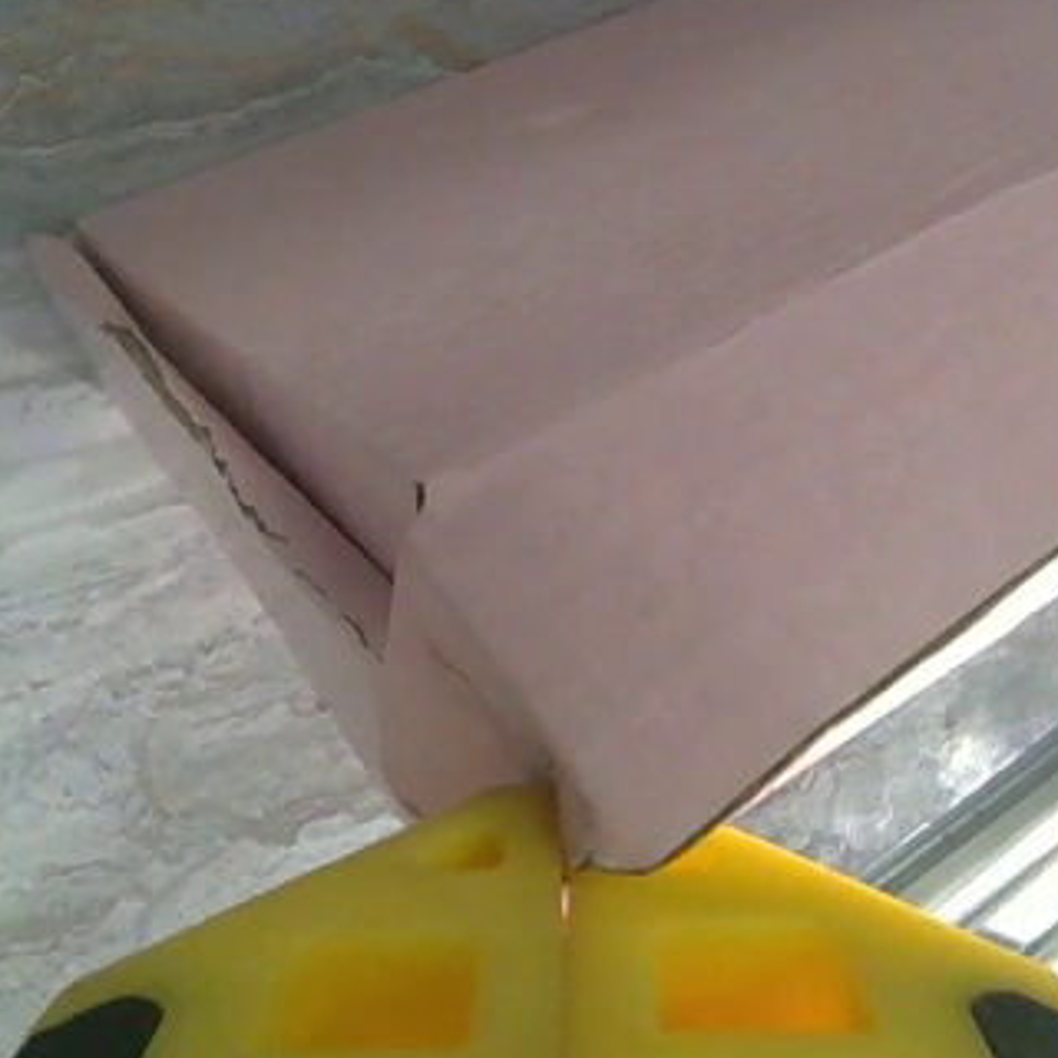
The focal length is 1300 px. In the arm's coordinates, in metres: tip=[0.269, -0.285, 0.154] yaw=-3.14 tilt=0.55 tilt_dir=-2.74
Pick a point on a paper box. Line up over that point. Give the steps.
Paper box: pixel (643, 391)
Spot straight below the gripper: (455, 757)
Error right in the picture ≈ 0.018 m
Error up in the picture ≈ 0.028 m
Picture right, in the arm's axes = (cos(yaw), sin(yaw)) = (cos(-3.14), sin(-3.14)) = (-1.000, -0.002)
Picture up, in the arm's axes = (-sin(yaw), cos(yaw)) = (0.002, -1.000)
Move = error right × picture right + error up × picture up = 0.018 × (-1.000, -0.002) + 0.028 × (0.002, -1.000) = (-0.018, -0.028) m
Goal = tip + move = (0.269, -0.285) + (-0.018, -0.028) = (0.251, -0.313) m
Distance to move = √((-0.018)² + (-0.028)²) = 0.033 m
Lined up before the move (within 0.02 m)? 0.033 ≥ 0.02, so no
